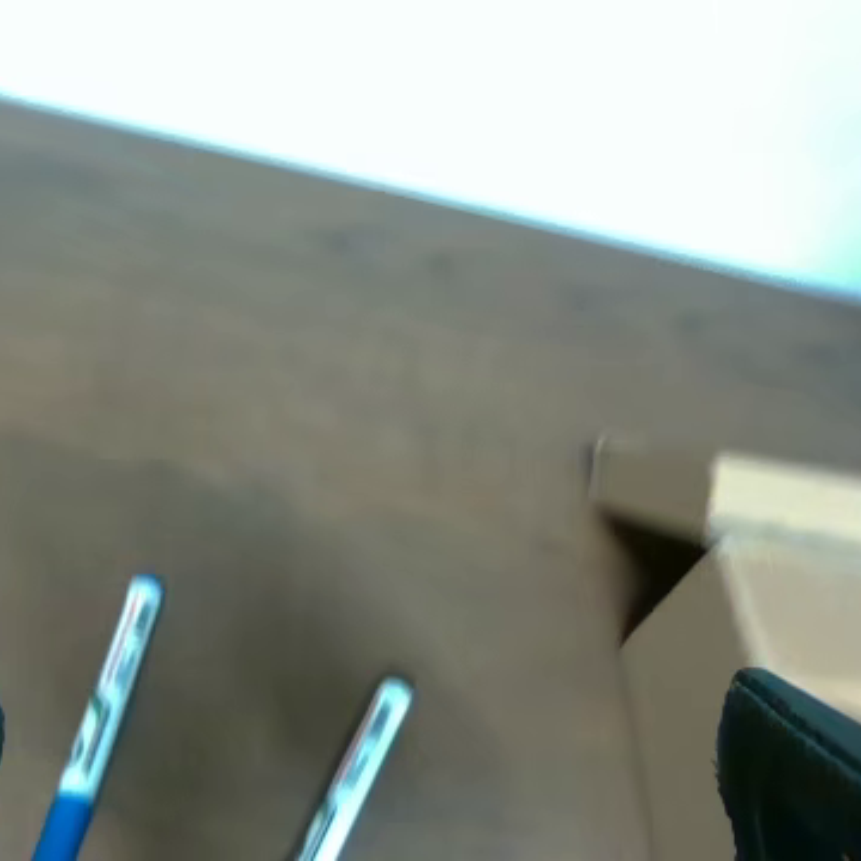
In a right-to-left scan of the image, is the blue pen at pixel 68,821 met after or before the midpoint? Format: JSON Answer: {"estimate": "after"}
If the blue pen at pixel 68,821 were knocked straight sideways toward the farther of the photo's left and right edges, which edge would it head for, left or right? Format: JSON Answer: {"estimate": "right"}
